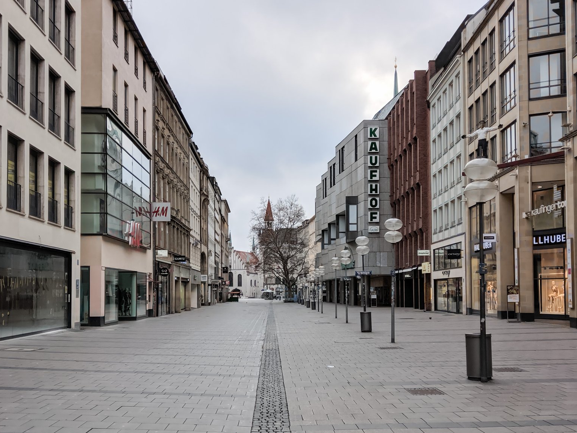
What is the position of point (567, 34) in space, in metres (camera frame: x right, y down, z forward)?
(11.44, -7.46, 27.04)

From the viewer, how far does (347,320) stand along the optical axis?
3141 cm

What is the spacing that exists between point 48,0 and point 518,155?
22.5 m

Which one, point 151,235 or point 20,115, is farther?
point 151,235

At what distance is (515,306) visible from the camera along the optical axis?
32.3 m

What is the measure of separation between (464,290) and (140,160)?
72.1 feet

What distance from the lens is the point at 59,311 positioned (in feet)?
80.7

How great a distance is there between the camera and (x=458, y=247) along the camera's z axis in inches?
1725

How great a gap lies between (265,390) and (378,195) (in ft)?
185

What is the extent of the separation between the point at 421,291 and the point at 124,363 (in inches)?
1739

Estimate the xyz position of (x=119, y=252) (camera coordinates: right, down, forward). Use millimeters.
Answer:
(-8176, 1745, 31277)

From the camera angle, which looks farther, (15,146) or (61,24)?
(61,24)

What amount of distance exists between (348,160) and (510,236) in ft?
129

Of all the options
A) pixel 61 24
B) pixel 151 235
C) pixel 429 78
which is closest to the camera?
pixel 61 24

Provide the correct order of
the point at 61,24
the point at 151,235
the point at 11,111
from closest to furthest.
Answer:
the point at 11,111, the point at 61,24, the point at 151,235

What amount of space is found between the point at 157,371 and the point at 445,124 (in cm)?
3952

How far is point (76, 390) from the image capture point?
993 centimetres

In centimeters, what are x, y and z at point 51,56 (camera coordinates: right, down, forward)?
(-874, -590, 2382)

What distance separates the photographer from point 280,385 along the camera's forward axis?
35.7 ft

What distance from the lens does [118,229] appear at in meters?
30.7

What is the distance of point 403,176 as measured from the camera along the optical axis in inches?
2384

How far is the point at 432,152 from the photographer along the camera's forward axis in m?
52.3

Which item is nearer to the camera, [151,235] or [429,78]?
[151,235]
